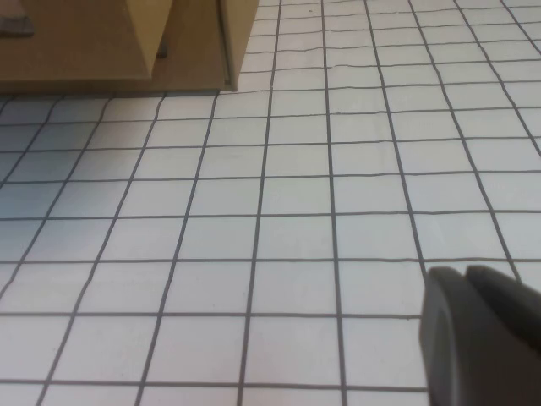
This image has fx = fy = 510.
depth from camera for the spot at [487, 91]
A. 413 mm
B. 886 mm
A. 413 mm
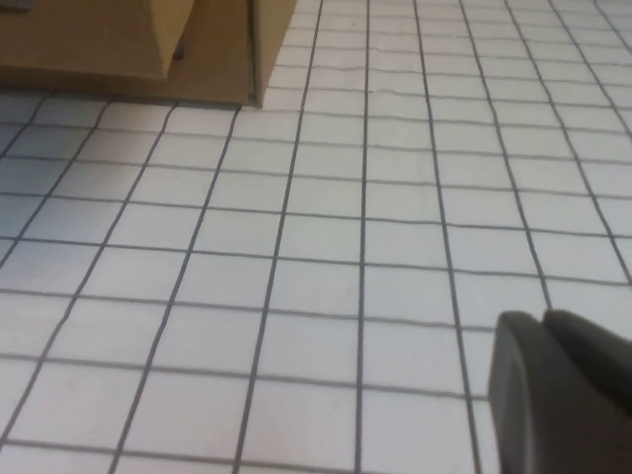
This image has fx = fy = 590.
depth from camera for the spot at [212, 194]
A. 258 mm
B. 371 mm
B. 371 mm
